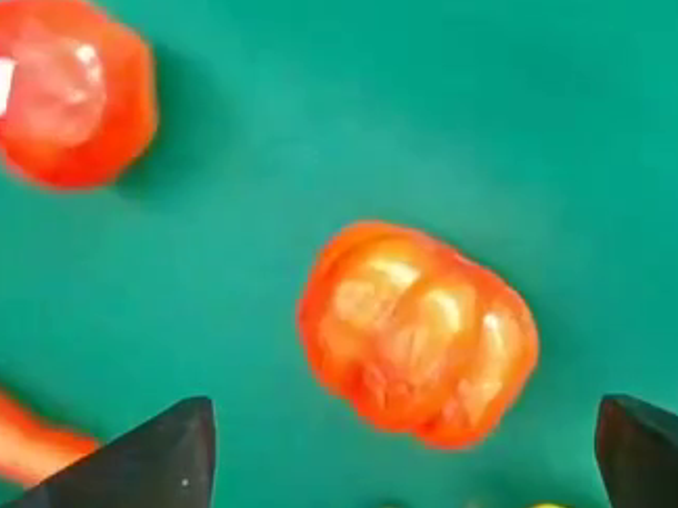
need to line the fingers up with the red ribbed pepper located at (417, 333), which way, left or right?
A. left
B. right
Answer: B
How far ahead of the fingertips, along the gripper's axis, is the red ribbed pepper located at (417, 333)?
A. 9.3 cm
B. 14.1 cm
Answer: A
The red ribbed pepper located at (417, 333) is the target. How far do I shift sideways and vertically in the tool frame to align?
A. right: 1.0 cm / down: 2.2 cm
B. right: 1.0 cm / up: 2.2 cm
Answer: A
